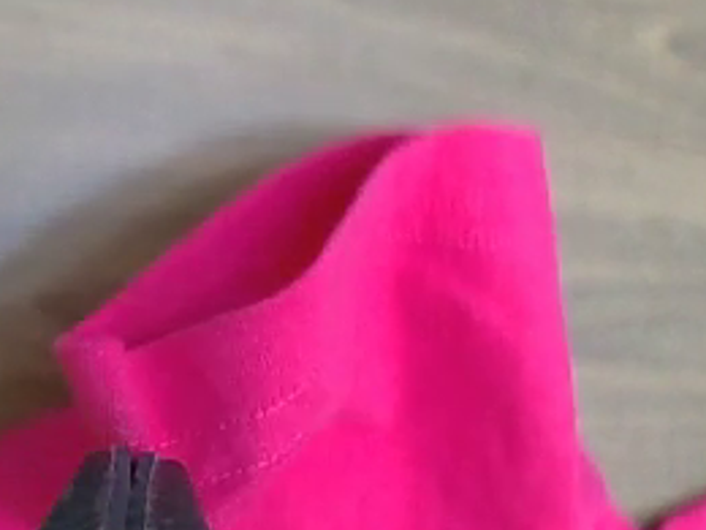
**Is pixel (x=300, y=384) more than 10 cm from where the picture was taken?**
Yep

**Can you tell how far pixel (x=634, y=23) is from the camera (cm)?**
Roughly 27.8 cm

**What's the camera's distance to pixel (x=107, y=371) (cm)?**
Roughly 18.5 cm

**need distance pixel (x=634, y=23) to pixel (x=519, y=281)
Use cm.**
Roughly 8.3 cm

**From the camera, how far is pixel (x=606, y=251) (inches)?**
Roughly 10.8 in

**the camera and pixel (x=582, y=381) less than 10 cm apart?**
Nope

